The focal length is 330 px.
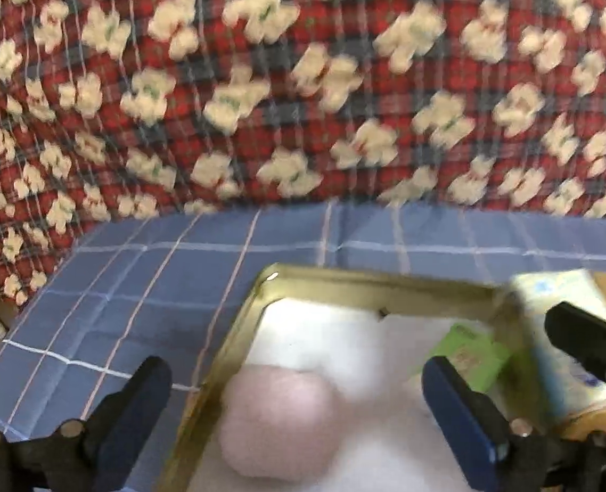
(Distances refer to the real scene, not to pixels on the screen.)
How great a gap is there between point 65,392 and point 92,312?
102 millimetres

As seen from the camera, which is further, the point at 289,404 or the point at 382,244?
the point at 382,244

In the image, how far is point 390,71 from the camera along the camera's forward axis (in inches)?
12.08

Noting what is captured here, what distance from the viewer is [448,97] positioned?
0.321m

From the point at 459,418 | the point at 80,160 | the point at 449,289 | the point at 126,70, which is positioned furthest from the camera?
the point at 80,160

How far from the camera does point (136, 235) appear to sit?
0.415 meters

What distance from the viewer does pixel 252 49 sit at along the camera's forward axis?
29.6 cm

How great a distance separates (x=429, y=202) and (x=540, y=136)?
0.194 metres

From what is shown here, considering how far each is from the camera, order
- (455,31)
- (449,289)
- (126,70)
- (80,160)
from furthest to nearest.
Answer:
1. (80,160)
2. (126,70)
3. (455,31)
4. (449,289)

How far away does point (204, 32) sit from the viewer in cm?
28.2

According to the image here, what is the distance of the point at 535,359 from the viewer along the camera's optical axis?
165 mm

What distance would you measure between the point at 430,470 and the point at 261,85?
1.235 feet

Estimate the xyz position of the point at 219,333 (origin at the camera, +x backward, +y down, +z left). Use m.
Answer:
(-0.268, 0.075, 0.073)

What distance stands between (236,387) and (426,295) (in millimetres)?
156

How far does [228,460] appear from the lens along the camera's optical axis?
0.146 metres

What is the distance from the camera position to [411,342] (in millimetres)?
236

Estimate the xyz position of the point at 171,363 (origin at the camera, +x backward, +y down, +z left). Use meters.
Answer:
(-0.240, 0.096, 0.108)

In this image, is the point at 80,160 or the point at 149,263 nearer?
the point at 149,263

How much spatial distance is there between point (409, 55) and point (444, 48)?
0.043m

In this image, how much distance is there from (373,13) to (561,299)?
0.315m

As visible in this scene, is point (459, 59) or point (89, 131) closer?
point (459, 59)

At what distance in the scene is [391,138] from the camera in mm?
360

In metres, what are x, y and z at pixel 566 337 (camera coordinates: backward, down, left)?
(-0.088, 0.032, -0.099)
